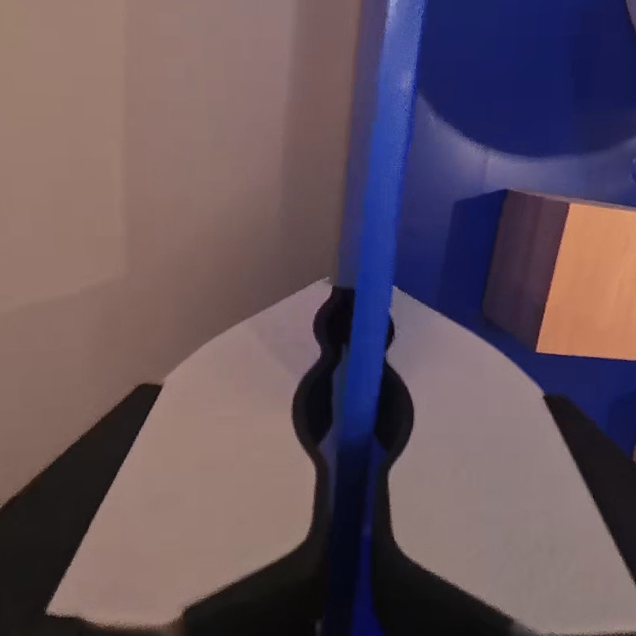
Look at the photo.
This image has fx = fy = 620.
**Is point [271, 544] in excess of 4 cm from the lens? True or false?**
true

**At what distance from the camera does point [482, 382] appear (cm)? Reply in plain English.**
The depth of point [482, 382] is 9 cm.

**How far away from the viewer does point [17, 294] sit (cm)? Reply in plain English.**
From the lens, point [17, 294] is about 18 cm away.

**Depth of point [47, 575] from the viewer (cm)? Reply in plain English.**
From the viewpoint of this photo, point [47, 575] is 7 cm away.

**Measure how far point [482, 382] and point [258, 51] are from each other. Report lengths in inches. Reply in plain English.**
The straight-line distance between point [482, 382] and point [258, 51] is 5 in.

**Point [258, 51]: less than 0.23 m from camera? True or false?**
true

